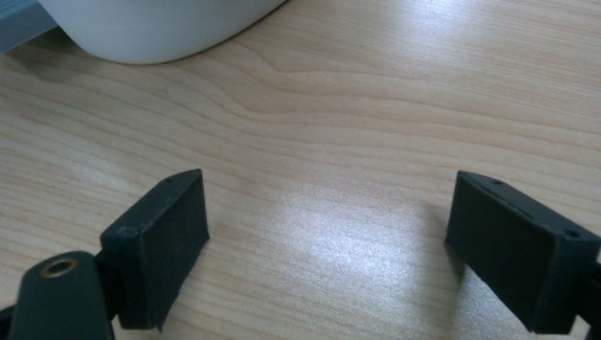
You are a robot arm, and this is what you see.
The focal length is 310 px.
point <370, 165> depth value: 11.5 cm
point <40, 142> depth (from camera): 11.9 cm
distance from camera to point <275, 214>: 10.6 cm
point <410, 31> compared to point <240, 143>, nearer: point <240, 143>
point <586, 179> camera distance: 11.2 cm
